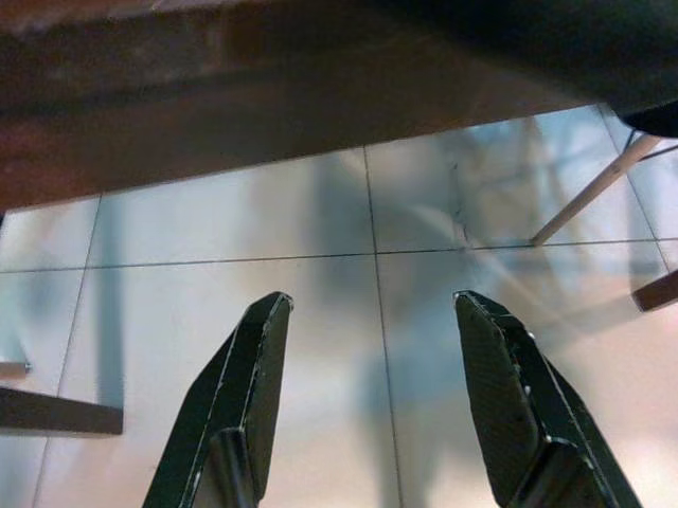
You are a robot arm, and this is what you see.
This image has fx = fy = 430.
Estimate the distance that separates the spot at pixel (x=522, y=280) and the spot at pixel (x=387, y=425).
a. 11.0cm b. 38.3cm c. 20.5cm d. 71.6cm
b
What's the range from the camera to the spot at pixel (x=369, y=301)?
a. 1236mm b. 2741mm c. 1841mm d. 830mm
d
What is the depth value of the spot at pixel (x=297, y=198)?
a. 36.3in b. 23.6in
a
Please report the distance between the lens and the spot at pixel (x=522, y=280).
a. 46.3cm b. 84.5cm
b
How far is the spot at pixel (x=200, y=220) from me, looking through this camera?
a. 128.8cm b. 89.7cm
b
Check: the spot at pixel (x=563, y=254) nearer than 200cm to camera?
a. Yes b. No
a
